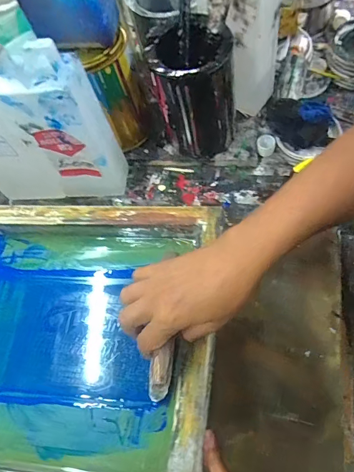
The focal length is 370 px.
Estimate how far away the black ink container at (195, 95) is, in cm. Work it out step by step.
Opposite edges: (192, 14), (196, 158)
True size ≈ 20.4 cm
Size in the image = √((196 − 192)² + (158 − 14)²) = 144 px
Depth = focal length × true size ÷ size in the image = 370 × 20.4 ÷ 144 = 52.4 cm
